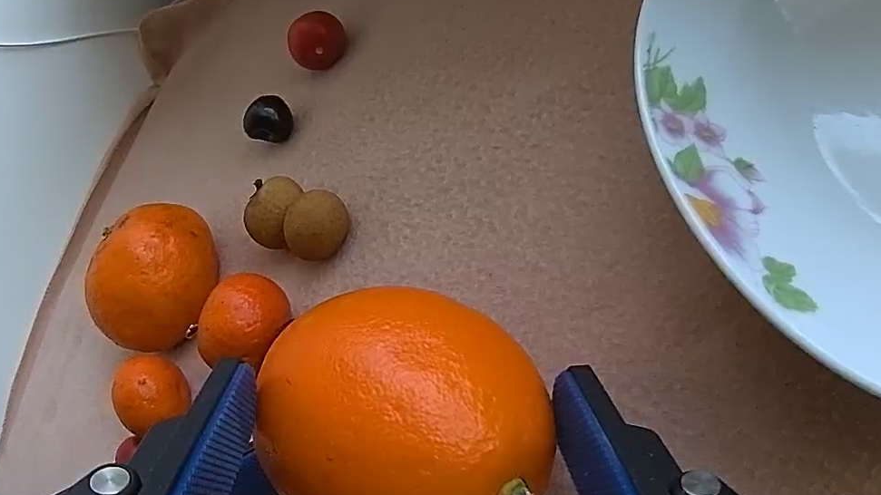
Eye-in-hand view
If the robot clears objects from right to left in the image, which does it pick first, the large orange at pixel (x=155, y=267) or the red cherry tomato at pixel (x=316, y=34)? the red cherry tomato
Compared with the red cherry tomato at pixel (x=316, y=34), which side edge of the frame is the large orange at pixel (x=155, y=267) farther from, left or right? right
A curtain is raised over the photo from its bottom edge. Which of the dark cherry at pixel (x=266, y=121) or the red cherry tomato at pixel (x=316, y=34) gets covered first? the dark cherry
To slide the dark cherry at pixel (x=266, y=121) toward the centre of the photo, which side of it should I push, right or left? left
